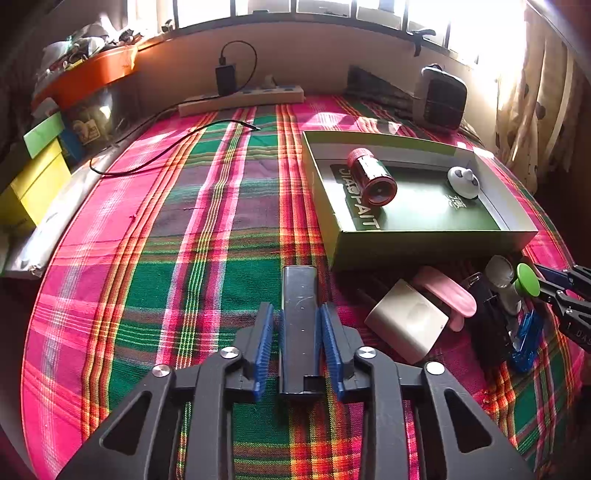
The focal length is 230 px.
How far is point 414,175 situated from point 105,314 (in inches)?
12.70

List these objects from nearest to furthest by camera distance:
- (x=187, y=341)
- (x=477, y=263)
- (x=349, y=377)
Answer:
(x=349, y=377) < (x=187, y=341) < (x=477, y=263)

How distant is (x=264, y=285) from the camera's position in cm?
14.1

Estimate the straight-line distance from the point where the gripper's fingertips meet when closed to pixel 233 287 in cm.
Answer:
4.1

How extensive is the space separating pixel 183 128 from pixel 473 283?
43.6 cm

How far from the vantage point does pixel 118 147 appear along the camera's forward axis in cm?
30.6

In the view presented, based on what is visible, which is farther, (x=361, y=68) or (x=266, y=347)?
(x=361, y=68)

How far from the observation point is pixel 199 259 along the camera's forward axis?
151 millimetres

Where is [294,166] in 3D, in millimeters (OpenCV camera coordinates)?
(0, -87, 222)

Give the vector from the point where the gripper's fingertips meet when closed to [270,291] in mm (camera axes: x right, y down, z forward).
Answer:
(-15, -10, 8)

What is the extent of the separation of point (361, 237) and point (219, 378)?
0.314 ft

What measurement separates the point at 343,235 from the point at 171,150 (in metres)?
0.272

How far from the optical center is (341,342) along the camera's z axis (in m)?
0.086

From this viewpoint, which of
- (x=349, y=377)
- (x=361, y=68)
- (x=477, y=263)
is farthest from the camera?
(x=361, y=68)

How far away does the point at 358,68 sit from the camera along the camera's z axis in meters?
0.397

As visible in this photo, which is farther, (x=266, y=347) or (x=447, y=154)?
(x=447, y=154)

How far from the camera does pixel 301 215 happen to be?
17.8cm

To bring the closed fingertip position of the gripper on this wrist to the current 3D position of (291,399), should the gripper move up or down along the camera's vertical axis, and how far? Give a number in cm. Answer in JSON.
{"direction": "down", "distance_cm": 3.7}

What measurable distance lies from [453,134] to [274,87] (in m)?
0.403

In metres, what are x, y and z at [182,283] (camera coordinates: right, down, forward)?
(-0.076, 0.022, 0.139)

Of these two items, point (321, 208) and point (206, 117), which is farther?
point (206, 117)

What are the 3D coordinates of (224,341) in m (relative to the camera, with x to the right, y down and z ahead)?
(-0.040, 0.051, 0.117)

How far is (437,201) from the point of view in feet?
0.647

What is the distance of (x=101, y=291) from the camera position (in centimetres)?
13.0

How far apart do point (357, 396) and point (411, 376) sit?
2.2cm

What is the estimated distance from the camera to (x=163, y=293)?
134 millimetres

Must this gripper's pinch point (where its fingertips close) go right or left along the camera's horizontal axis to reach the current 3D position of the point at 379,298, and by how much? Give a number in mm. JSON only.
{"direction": "right", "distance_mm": 54}
